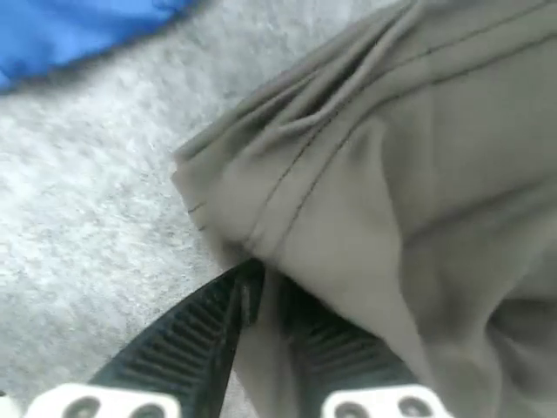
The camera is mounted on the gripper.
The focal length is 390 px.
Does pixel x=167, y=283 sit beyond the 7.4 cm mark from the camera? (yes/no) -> yes
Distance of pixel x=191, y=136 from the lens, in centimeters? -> approximately 12.6 cm
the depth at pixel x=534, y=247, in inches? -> approximately 5.2 in
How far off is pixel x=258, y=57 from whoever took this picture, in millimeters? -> approximately 117 mm
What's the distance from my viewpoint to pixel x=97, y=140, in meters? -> approximately 0.128 m
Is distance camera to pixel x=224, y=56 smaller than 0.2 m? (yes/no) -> yes
